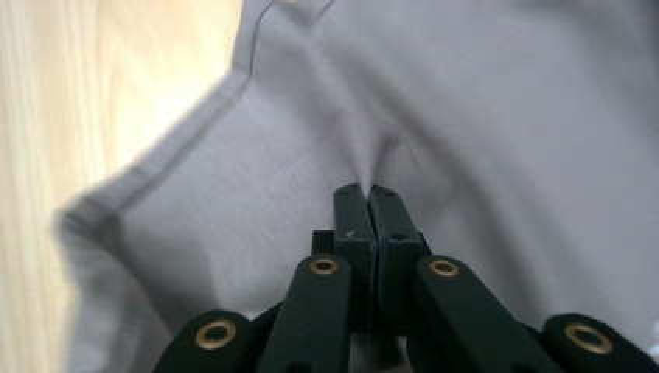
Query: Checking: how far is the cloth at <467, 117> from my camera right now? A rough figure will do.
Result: 13cm
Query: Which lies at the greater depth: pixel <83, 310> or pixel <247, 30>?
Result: pixel <247, 30>
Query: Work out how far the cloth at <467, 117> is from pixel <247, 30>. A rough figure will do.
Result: 9cm
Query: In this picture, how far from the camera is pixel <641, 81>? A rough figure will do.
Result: 11cm
